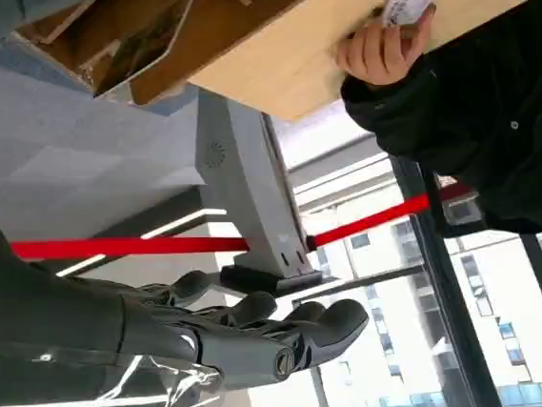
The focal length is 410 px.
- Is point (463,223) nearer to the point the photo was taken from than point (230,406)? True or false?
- True
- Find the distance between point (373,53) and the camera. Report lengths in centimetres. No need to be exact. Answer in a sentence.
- Point (373,53) lies at roughly 49 cm from the camera.
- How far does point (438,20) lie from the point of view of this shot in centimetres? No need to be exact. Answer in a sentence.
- The camera's distance to point (438,20) comes out to 53 cm.
